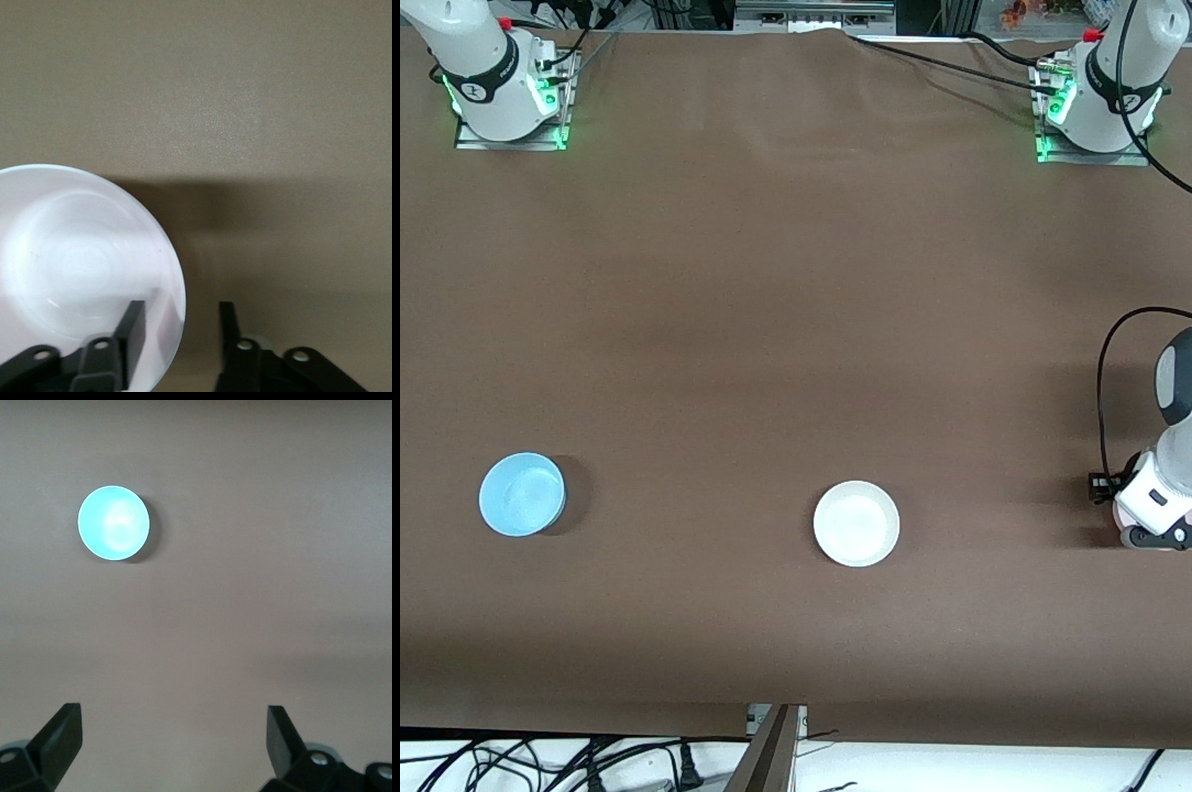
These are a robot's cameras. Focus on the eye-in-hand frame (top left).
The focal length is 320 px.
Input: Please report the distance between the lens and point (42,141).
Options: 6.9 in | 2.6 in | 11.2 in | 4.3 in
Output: 6.9 in
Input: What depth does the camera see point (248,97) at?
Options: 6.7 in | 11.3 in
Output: 6.7 in
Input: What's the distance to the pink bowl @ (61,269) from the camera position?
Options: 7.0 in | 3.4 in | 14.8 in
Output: 7.0 in
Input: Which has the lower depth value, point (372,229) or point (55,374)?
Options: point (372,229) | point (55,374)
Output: point (55,374)
